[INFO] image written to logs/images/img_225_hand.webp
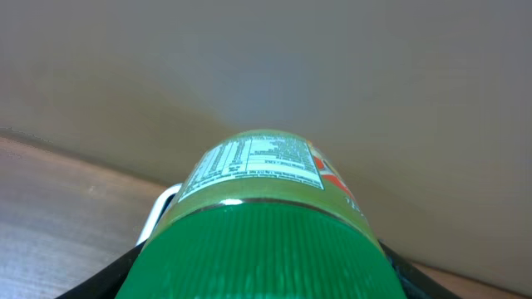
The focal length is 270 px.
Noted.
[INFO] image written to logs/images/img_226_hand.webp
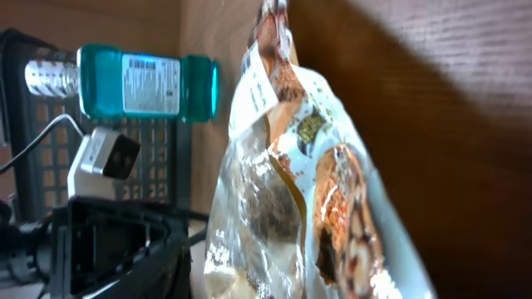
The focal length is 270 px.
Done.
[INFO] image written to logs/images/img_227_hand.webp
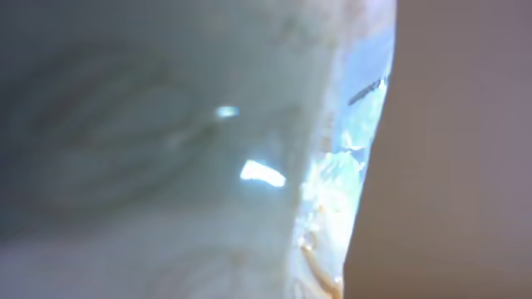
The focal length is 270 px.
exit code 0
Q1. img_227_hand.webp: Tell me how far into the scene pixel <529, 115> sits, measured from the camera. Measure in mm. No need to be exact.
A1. Roughly 240 mm.

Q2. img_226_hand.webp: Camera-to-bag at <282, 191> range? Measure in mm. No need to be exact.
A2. It's about 102 mm away.

